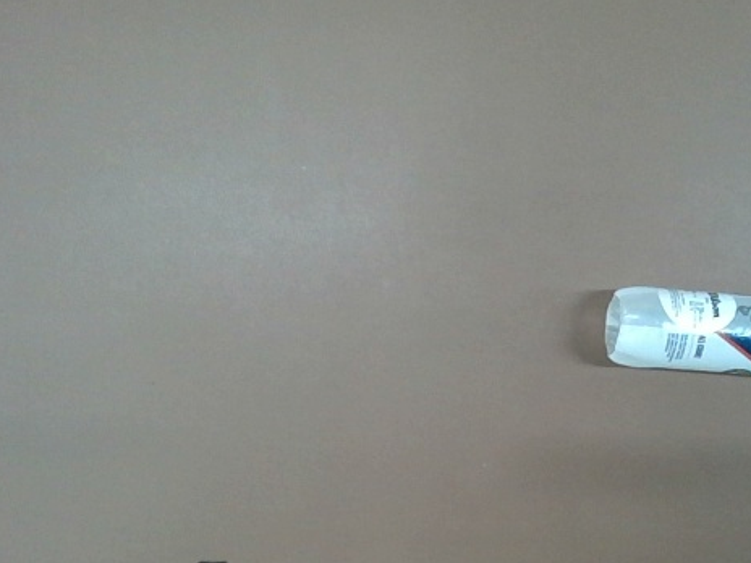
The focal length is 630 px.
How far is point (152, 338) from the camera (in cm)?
64.6
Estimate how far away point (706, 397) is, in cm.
63.6
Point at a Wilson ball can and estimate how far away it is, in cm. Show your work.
Position in the image: (656, 327)
Opposite edges: (730, 372), (736, 295)
Span in the image = √((736 - 730)² + (372 - 295)²) = 77 px
Real span ≈ 7.1 cm
Distance from the camera = focal length · real span / span in the image = 630 · 7.1 / 77 = 58.1 cm
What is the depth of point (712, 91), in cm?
59.5
